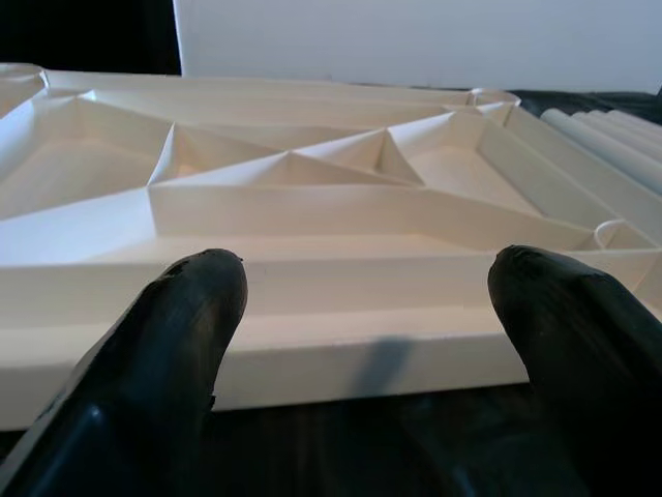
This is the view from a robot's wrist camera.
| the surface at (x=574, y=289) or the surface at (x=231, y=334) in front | surface at (x=574, y=289) |
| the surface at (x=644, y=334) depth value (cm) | 6.1 |
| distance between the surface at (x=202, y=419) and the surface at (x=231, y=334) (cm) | 2.2 |
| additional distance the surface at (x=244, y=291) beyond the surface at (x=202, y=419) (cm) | 2.5 |
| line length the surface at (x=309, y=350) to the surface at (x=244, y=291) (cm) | 4.2 |
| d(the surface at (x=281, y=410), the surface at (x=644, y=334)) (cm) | 12.1 |
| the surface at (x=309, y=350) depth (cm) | 13.3 |
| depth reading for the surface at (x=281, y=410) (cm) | 15.2 |
